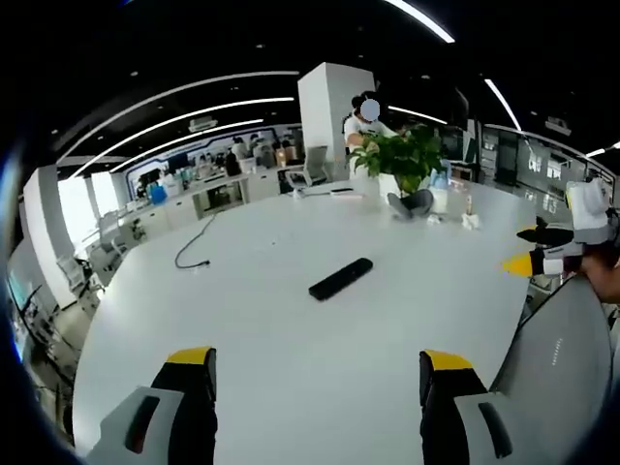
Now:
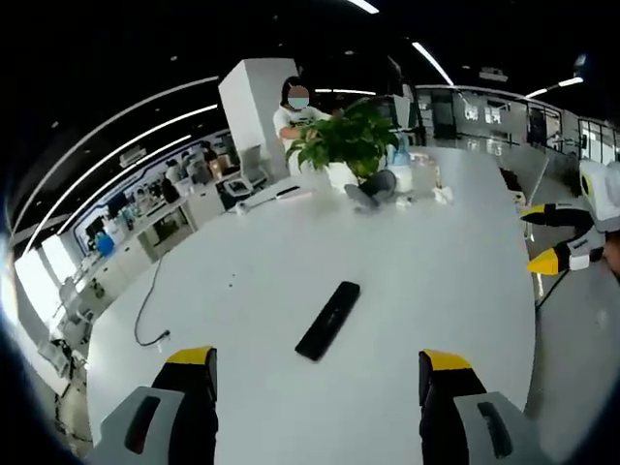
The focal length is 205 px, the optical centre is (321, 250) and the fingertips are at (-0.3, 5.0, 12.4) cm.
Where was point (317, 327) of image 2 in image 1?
[331, 279]
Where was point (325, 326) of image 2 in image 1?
[340, 279]
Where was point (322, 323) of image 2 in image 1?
[337, 278]
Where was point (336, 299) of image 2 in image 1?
[352, 267]
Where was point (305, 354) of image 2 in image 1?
[315, 294]
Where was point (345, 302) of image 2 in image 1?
[359, 270]
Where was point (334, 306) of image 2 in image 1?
[351, 270]
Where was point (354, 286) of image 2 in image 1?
[369, 262]
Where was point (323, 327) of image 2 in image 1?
[337, 280]
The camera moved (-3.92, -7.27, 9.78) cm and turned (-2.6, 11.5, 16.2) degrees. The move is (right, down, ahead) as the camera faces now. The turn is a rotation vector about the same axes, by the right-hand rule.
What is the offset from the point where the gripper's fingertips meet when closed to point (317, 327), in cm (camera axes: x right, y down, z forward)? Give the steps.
Same point in image 1: (331, 279)
Lens distortion: too large to triangulate
Depth by eye ~ 29.5 cm
Right of the camera ~ -0.6 cm
Down from the camera ~ 11.8 cm
From the fingertips = (right, down, depth) - fingertips = (-0.6, 11.8, 29.5) - (-0.3, 5.0, 12.4) = (-0.3, 6.8, 17.1) cm
Between the fingers? no
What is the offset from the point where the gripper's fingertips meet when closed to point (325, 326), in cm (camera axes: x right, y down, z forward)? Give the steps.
Same point in image 1: (340, 279)
Lens distortion: small
With the camera's turn undone = (340, 279) rotated by (2.6, -11.5, -16.2) degrees = (305, 269)
Parallax in y = 269 - 326 = -57 px
Pixels from centre = 269 - 250 = 19 px
Depth = (focal length * move down - pixels from centre * move ahead) / parallax = (205 * (-7.27) - 19 * 9.78) / (-57) = (-1490.35 - 185.82) / (-57) = -1676.17 / (-57) = 29.4 cm
Right of the camera ~ 0.7 cm
Down from the camera ~ 11.6 cm
From the fingertips = (right, down, depth) - fingertips = (0.7, 11.6, 29.4) - (-0.3, 5.0, 12.4) = (1.0, 6.6, 17.0) cm
Between the fingers? no
